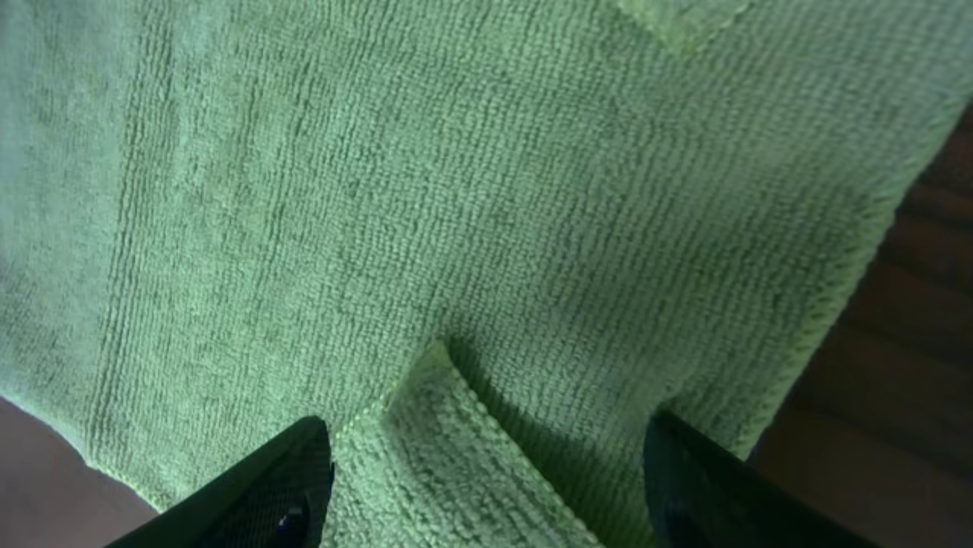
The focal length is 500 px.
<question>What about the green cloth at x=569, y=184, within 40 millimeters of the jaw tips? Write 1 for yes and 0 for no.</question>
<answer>0</answer>
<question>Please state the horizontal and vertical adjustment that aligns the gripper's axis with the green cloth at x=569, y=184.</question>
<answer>17 millimeters right / 47 millimeters up</answer>
